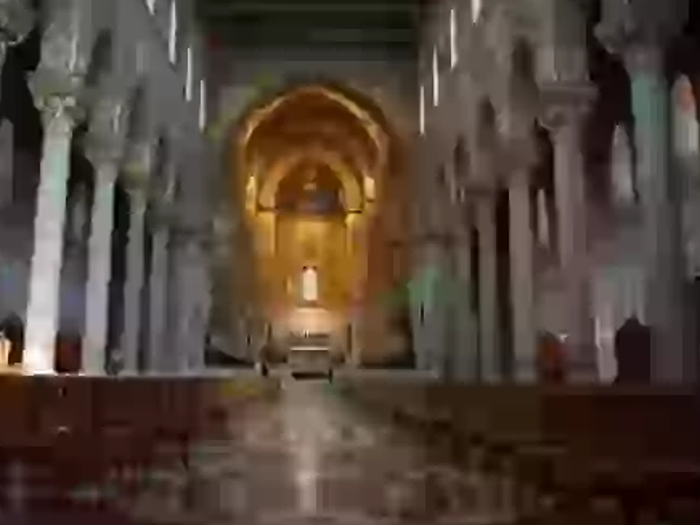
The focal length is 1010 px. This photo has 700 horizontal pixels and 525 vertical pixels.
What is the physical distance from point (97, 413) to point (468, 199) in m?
16.3

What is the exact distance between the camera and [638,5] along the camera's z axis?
41.0 feet

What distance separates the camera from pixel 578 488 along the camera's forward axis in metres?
5.81

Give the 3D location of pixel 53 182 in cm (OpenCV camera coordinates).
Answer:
(-436, -118, 1467)

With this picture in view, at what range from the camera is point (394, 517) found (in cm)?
576

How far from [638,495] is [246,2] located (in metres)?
25.5

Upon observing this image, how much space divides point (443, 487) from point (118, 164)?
41.3ft

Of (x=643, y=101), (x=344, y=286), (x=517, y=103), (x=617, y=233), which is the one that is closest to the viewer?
(x=643, y=101)

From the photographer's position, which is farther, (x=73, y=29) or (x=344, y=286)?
(x=344, y=286)

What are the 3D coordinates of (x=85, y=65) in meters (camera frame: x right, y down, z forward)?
(-3.96, -2.96, 14.94)

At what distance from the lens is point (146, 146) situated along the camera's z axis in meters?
20.7

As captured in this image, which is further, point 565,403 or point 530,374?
point 530,374

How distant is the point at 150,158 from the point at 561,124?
30.0 feet

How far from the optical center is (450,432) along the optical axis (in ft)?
30.4

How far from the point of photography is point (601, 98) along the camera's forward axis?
766 inches

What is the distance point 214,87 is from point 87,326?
15.1 meters

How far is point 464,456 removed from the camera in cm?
833

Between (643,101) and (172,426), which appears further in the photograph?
(643,101)

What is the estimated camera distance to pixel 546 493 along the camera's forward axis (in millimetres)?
6063

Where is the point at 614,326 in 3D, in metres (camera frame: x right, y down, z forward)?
(5.50, 1.34, 21.40)

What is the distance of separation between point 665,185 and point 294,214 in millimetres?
27773

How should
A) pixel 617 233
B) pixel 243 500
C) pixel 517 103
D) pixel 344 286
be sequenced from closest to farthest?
1. pixel 243 500
2. pixel 517 103
3. pixel 617 233
4. pixel 344 286

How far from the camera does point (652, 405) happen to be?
630 cm
